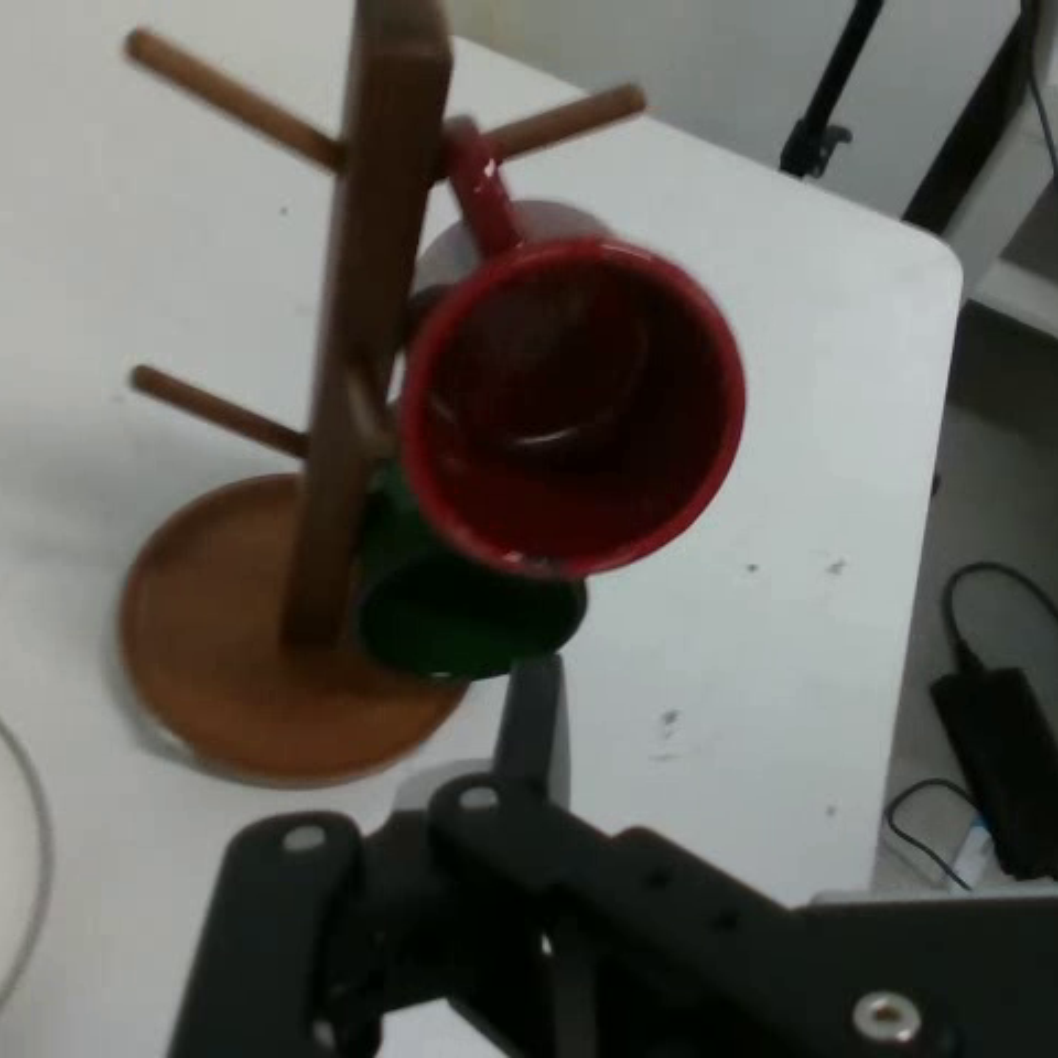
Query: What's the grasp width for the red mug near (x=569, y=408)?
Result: around 9.5 centimeters
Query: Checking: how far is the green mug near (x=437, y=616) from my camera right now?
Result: around 52.8 centimeters
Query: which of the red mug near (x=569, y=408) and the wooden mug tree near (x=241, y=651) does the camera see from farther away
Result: the wooden mug tree
